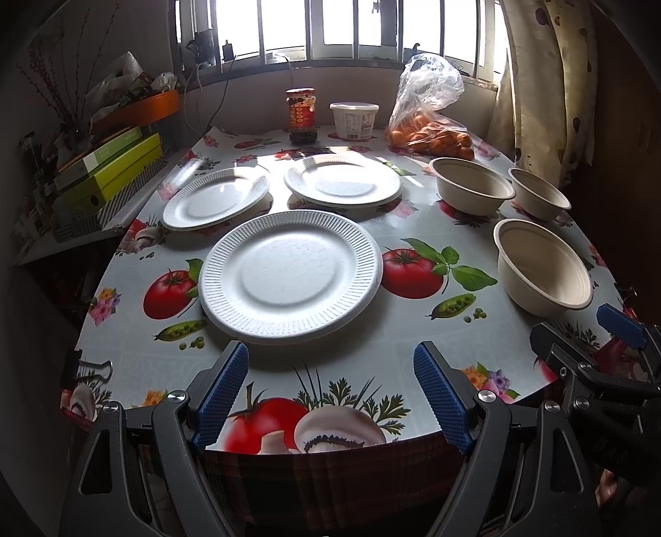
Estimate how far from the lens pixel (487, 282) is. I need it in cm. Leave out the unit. 22.5
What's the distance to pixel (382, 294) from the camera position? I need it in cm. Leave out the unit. 22.0
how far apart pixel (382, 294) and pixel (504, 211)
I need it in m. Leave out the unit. 0.282
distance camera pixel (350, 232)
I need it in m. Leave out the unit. 0.268
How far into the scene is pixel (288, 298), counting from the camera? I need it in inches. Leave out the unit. 8.6
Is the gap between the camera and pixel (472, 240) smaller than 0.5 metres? yes
